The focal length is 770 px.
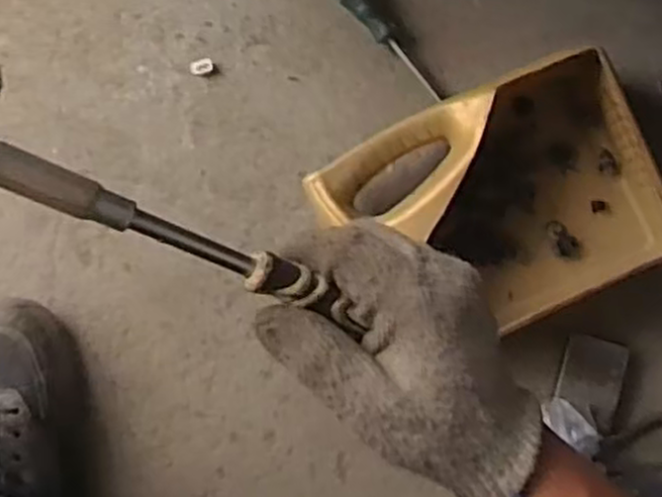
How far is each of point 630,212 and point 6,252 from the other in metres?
0.586

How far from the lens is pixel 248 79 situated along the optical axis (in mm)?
754

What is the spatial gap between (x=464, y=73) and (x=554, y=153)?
119 mm

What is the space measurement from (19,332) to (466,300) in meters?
0.505

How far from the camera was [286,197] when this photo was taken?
2.466 feet

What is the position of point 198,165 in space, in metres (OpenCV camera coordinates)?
(-0.123, -0.082, 0.758)

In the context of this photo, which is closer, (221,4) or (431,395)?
(431,395)

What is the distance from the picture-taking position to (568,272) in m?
0.713

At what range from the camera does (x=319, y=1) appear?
0.748 metres

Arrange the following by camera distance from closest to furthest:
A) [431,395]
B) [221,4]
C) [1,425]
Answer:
[431,395] → [1,425] → [221,4]

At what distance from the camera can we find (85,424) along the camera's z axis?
29.71 inches

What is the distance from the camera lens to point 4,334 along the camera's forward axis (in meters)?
0.711

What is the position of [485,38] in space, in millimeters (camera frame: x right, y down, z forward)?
(152, -207, 729)

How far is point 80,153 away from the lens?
2.555 ft

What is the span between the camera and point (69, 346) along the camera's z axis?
29.39 inches

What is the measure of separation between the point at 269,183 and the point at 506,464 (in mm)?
463

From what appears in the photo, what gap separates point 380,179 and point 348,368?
43.3 cm

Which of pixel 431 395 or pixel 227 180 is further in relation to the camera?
pixel 227 180

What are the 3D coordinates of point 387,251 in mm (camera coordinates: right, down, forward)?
(25, 0, 326)

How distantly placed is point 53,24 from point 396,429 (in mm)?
607

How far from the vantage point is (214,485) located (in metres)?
0.754

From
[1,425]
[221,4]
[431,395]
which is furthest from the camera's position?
[221,4]
